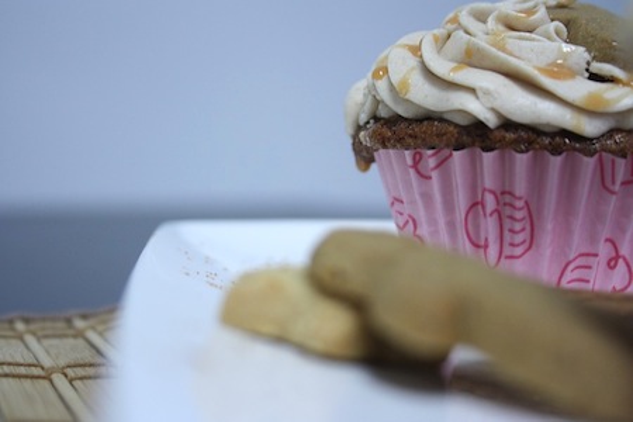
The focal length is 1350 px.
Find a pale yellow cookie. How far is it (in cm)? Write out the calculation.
Position in the image: (296, 314)
Endpoints: (231, 289), (372, 342)
Size in pixels = √((372 − 231)² + (342 − 289)²) = 151 px
Real size ≈ 3.0 cm
Distance from the camera = focal length × real size / size in pixels = 1350 × 3.0 / 151 = 26.8 cm
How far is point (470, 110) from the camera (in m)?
0.362
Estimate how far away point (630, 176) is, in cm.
37.7
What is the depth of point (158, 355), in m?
0.264
